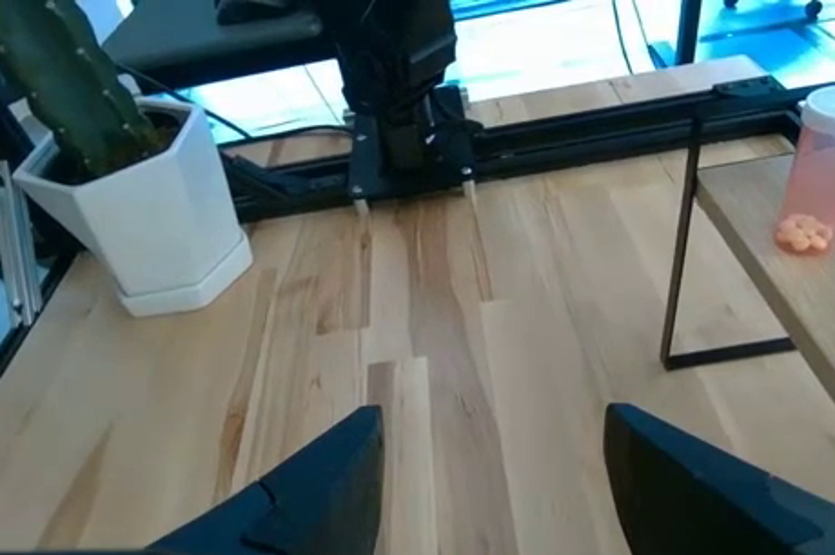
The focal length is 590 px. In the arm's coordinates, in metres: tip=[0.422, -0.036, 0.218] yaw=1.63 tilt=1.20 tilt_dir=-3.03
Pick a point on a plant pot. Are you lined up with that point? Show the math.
Plant pot: at (146, 216)
Where the gripper would land, going straight down: below the image
Gap right in the image ≈ -0.257 m
Gap up in the image ≈ 0.317 m
Image right, in the arm's axes = (cos(yaw), sin(yaw)) = (cos(1.63), sin(1.63)) = (-0.059, 0.998)
Image up, in the arm's axes = (-sin(yaw), cos(yaw)) = (-0.998, -0.059)
Move = gap right · image right + gap up · image up = -0.257 · (-0.059, 0.998) + 0.317 · (-0.998, -0.059) = (-0.301, -0.275) m
Goal = tip + move = (0.422, -0.036) + (-0.301, -0.275) = (0.121, -0.311) m
Distance to move = √((-0.301)² + (-0.275)²) = 0.408 m
Lined up (within 0.02 m)? 0.408 ≥ 0.02, so no
